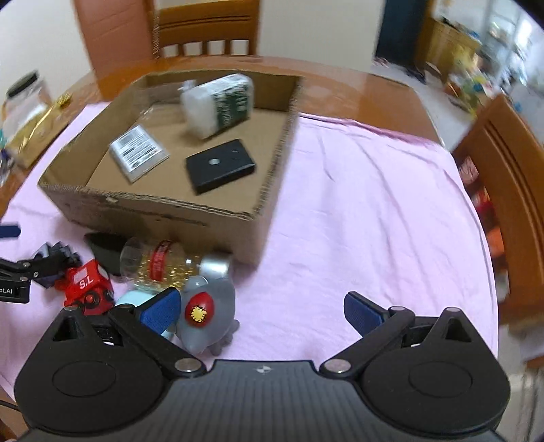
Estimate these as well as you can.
From this vantage point, how far off is the spot at <93, 398> in centimeters? Roughly is fine. 4 centimetres
What's the z-distance of the spot at <323, 120> from the camera in centimeters? Roughly is fine. 34 centimetres
distance from camera to the grey figurine at <207, 315> in centimeters? Roughly is fine. 14 centimetres
What's the depth of the spot at <216, 294> in this frame in centimeters? Roughly is fine. 15 centimetres
Distance from camera to the spot at <371, 144>: does it exceed 17 centimetres? True or false? True
Distance of the spot at <371, 144> relative to the grey figurine at <207, 315> in centimeters? Roughly is fine. 31 centimetres
